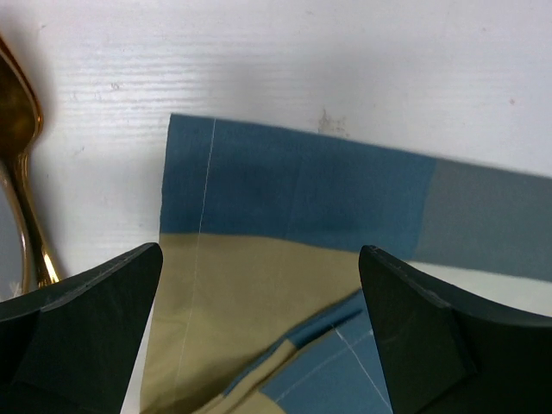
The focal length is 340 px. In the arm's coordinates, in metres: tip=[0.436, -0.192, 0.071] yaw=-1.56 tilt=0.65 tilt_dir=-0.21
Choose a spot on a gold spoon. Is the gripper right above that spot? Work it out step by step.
Gold spoon: at (21, 121)
Going straight down, the gripper lands at: (250, 223)
Gap right in the picture ≈ -0.105 m
Gap up in the picture ≈ 0.055 m
Picture right, in the arm's axes = (cos(yaw), sin(yaw)) = (cos(-1.56), sin(-1.56)) = (0.011, -1.000)
Picture up, in the arm's axes = (-sin(yaw), cos(yaw)) = (1.000, 0.011)
Move = gap right × picture right + gap up × picture up = -0.105 × (0.011, -1.000) + 0.055 × (1.000, 0.011) = (0.054, 0.106) m
Goal = tip + move = (0.436, -0.192) + (0.054, 0.106) = (0.490, -0.086) m
Length of the move = √(0.054² + 0.106²) = 0.119 m
Lined up (within 0.02 m)? 0.119 ≥ 0.02, so no
